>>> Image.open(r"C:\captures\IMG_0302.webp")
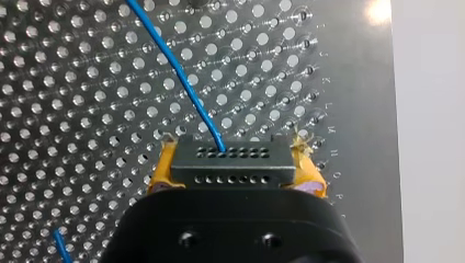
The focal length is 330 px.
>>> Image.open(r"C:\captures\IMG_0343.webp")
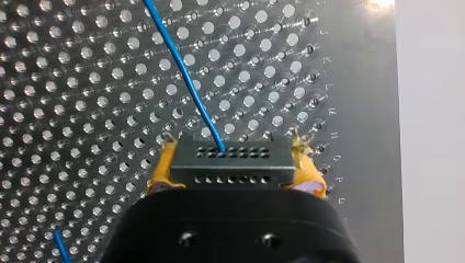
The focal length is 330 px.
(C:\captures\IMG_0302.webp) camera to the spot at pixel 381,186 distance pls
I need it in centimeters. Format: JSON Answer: {"estimate_cm": 30.3}
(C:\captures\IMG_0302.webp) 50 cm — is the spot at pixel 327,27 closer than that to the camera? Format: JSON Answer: {"estimate": true}
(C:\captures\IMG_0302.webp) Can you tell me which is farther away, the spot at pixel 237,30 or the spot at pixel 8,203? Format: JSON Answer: {"estimate": "spot at pixel 8,203"}
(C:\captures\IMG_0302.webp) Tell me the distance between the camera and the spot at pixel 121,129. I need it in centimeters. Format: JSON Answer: {"estimate_cm": 28.9}
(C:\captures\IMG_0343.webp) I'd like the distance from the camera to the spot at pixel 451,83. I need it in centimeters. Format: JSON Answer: {"estimate_cm": 28.2}
